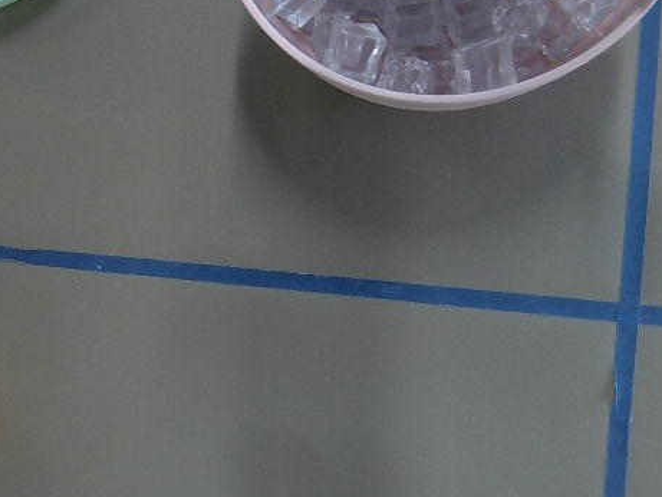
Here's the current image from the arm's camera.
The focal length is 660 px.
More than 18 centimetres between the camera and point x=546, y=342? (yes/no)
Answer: Yes.
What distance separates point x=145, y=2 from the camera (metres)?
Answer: 0.387 metres.
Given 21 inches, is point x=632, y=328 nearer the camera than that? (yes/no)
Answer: Yes.
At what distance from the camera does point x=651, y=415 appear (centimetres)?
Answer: 34.7 centimetres.
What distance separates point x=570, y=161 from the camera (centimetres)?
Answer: 35.8 centimetres.
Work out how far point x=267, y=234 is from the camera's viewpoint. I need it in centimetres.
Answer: 37.0 centimetres.
